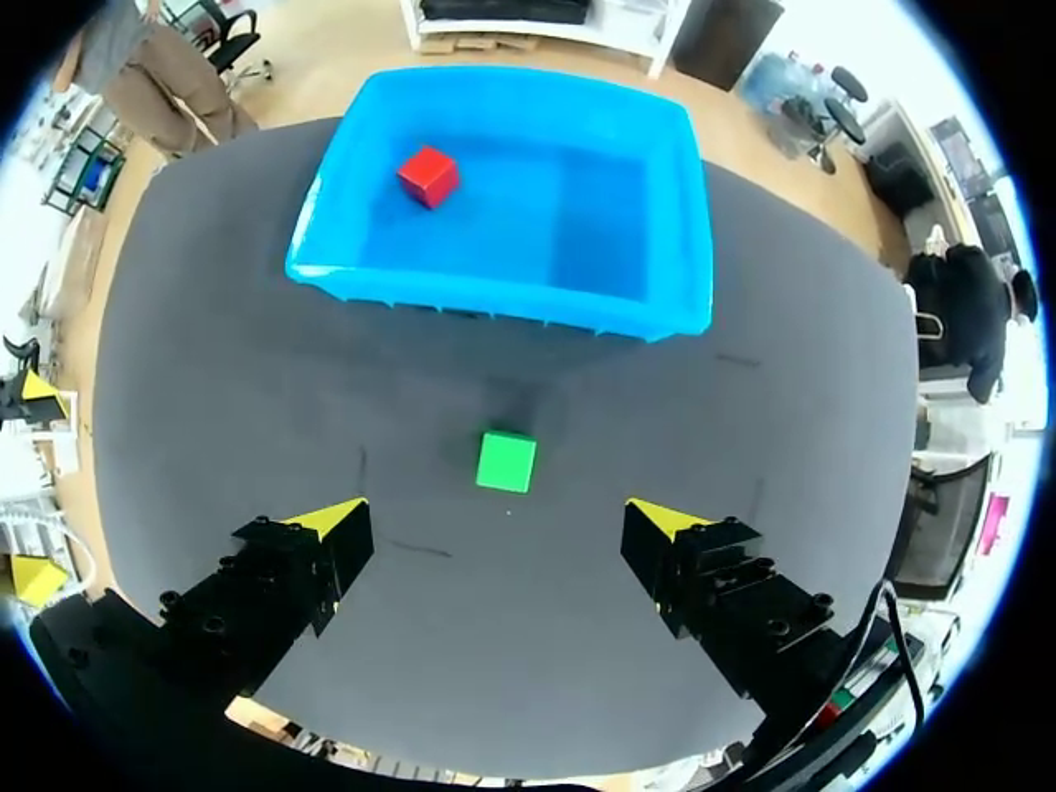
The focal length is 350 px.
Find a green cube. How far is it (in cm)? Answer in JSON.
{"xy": [507, 454], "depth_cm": 19.0}
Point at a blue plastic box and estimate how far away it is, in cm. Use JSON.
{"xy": [573, 221], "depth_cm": 22.4}
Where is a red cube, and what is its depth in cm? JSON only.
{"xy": [431, 172], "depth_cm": 19.5}
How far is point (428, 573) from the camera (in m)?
0.21
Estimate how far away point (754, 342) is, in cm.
22.4
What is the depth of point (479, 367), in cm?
22.1
